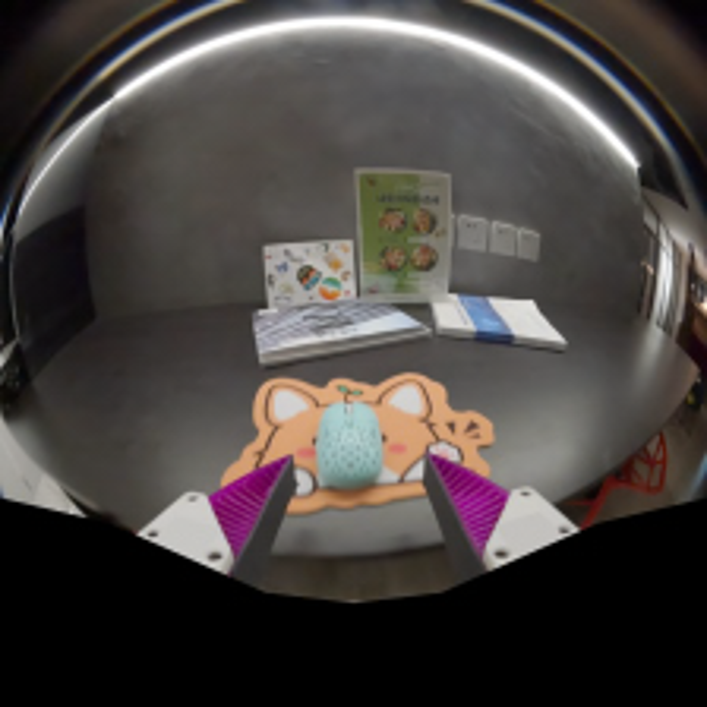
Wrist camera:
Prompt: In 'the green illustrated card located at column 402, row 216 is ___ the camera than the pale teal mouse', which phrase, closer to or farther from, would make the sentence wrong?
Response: closer to

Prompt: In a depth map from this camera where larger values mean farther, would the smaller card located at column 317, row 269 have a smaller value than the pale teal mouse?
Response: no

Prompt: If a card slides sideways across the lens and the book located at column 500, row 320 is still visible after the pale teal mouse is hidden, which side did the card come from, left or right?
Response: left

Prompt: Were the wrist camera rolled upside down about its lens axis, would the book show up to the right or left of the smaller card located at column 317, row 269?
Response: left

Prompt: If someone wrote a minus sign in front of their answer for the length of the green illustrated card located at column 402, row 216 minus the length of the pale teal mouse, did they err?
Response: yes

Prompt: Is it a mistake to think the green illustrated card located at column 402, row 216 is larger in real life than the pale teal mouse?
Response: no

